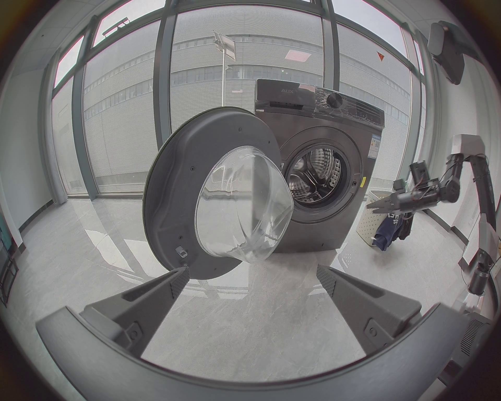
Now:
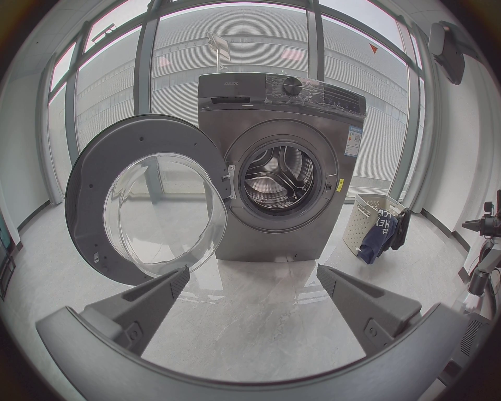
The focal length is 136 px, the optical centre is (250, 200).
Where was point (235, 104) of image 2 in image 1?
[289, 110]
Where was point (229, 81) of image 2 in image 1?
[285, 88]
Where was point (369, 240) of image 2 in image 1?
[382, 229]
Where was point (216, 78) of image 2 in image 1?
[273, 84]
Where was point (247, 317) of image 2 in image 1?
[289, 302]
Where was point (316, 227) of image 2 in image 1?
[341, 218]
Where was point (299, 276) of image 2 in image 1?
[326, 263]
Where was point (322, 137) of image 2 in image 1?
[353, 143]
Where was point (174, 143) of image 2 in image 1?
[258, 139]
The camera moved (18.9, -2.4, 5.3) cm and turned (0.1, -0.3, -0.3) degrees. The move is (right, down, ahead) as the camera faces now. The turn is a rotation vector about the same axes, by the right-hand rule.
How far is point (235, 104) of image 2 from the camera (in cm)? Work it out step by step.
In image 1: (289, 110)
Lens distortion: too large to triangulate
Depth ≈ 36.1 cm
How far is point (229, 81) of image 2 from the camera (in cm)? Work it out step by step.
In image 1: (285, 88)
Lens distortion: too large to triangulate
Depth ≈ 32.4 cm
